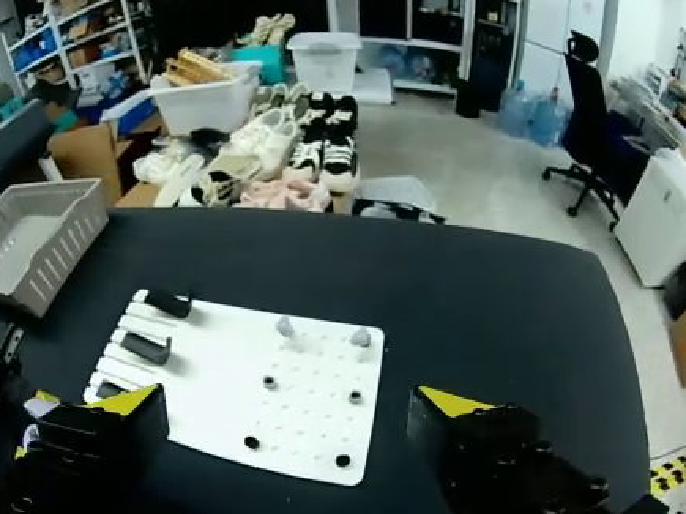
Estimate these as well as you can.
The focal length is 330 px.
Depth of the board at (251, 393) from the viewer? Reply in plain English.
The board at (251, 393) sits about 28.3 centimeters away.

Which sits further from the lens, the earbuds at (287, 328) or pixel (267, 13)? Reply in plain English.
Pixel (267, 13) is more distant.

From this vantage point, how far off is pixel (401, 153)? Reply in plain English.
About 213.0 centimeters from the camera.

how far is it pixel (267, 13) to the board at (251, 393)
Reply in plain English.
Roughly 357.0 centimeters.

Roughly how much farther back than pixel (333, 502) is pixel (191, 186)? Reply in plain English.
By about 57.1 centimeters.

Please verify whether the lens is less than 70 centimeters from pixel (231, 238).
yes

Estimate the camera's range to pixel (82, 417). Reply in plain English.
Looks like 5.4 centimeters.

